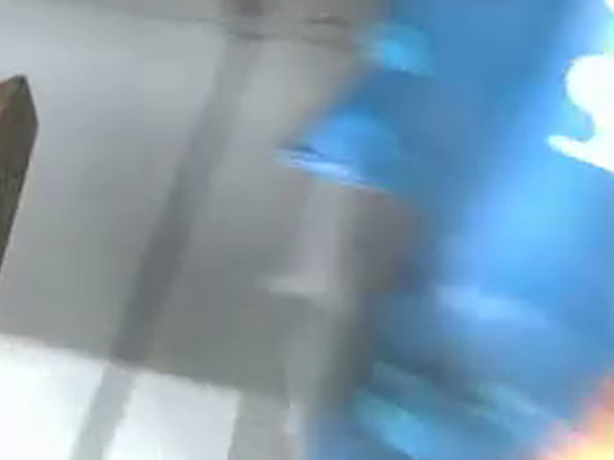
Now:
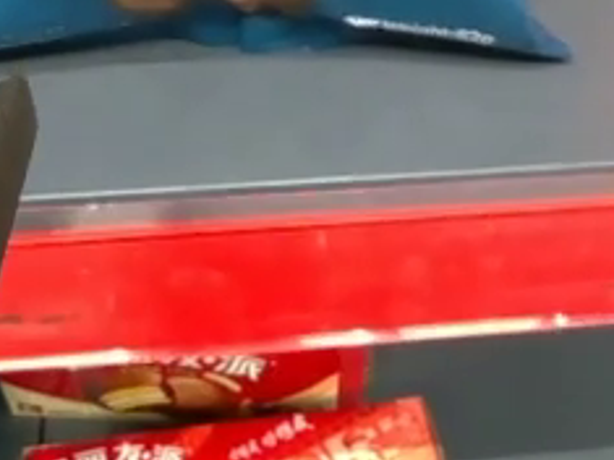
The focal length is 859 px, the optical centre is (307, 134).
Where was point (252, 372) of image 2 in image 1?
out of view
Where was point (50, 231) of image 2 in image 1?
out of view
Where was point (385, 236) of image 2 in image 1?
out of view
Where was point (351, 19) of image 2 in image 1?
out of view
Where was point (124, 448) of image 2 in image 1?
out of view
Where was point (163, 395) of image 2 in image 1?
out of view
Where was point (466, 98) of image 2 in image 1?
out of view
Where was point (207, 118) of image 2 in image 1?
out of view
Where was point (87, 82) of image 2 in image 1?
out of view
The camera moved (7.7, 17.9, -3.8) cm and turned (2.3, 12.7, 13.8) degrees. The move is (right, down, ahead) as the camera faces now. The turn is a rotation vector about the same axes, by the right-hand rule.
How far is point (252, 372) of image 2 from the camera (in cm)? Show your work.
Same point in image 1: out of view, so can't triangulate
Depth ≈ 58.3 cm
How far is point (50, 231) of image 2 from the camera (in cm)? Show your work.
Same point in image 1: out of view, so can't triangulate
Depth ≈ 22.8 cm
